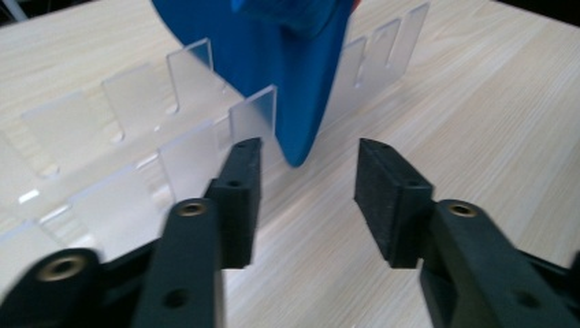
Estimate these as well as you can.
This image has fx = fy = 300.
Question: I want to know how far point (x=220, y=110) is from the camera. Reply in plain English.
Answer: Measured from the camera, point (x=220, y=110) is 237 mm away.

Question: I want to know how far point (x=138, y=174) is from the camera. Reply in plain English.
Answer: Measured from the camera, point (x=138, y=174) is 128 mm away.

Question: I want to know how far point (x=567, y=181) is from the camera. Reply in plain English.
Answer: Measured from the camera, point (x=567, y=181) is 203 mm away.

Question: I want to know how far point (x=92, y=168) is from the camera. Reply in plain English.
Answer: Measured from the camera, point (x=92, y=168) is 190 mm away.

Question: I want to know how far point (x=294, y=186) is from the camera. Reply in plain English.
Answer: Measured from the camera, point (x=294, y=186) is 199 mm away.

